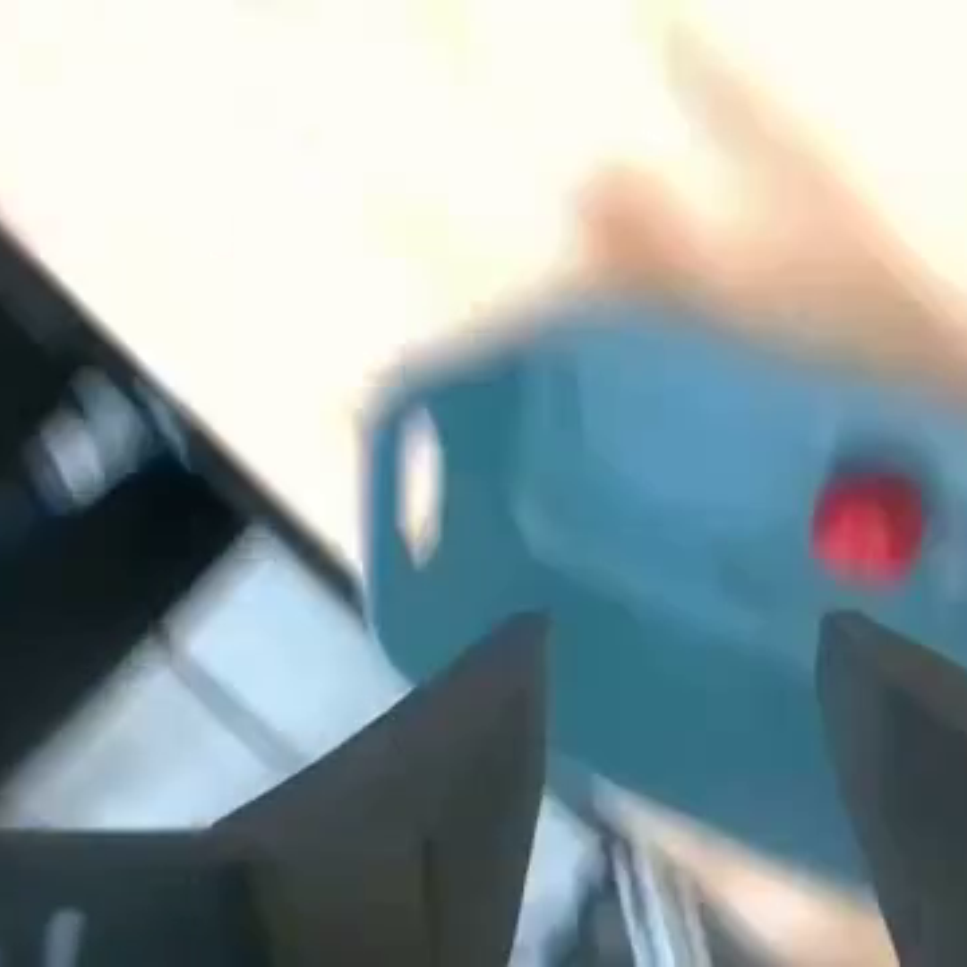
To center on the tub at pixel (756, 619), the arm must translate right.
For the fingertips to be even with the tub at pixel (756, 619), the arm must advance 113 mm.
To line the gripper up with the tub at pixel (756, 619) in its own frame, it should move 28 mm to the right and 60 mm down.
